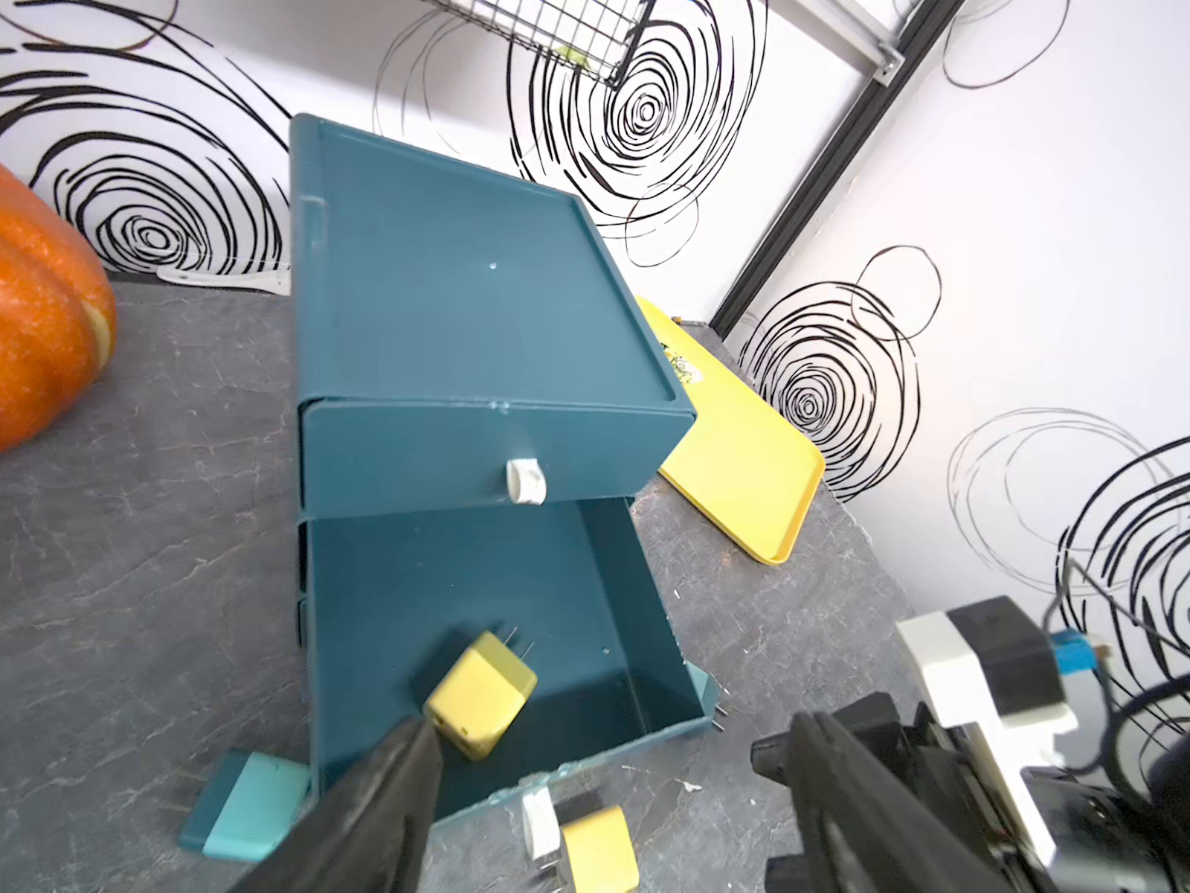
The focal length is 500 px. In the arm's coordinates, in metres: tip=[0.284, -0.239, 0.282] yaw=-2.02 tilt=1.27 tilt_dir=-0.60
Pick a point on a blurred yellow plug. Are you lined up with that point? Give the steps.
Blurred yellow plug: at (480, 693)
Where the gripper would land if lowered vertically: (393, 886)
Gap right in the picture ~ 0.010 m
Gap up in the picture ~ 0.065 m
Picture right, in the arm's axes = (cos(yaw), sin(yaw)) = (cos(-2.02), sin(-2.02)) = (-0.434, -0.901)
Picture up, in the arm's axes = (-sin(yaw), cos(yaw)) = (0.901, -0.434)
Move = gap right * picture right + gap up * picture up = 0.010 * (-0.434, -0.901) + 0.065 * (0.901, -0.434) = (0.054, -0.037) m
Target = tip + move = (0.284, -0.239) + (0.054, -0.037) = (0.338, -0.276) m
Length of the move = sqrt(0.054**2 + (-0.037)**2) = 0.065 m
Lined up (within 0.02 m)? 0.065 >= 0.02, so no
